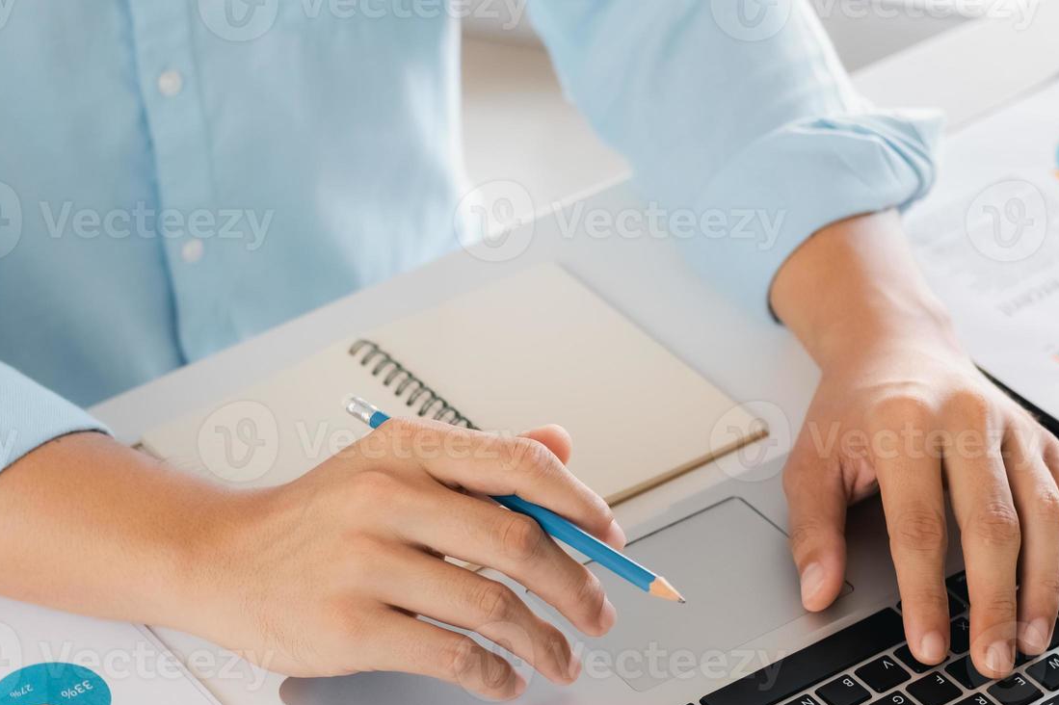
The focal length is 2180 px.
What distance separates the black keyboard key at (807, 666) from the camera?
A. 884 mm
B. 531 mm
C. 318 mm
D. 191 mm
A. 884 mm
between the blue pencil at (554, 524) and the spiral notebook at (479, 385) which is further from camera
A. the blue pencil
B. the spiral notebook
B. the spiral notebook
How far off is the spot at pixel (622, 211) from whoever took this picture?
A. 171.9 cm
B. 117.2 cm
B. 117.2 cm
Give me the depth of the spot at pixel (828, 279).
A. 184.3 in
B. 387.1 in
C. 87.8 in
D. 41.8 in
D. 41.8 in
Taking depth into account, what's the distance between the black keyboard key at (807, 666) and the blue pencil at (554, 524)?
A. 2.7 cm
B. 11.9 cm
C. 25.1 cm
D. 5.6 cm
B. 11.9 cm
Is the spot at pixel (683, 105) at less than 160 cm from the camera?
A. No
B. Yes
B. Yes
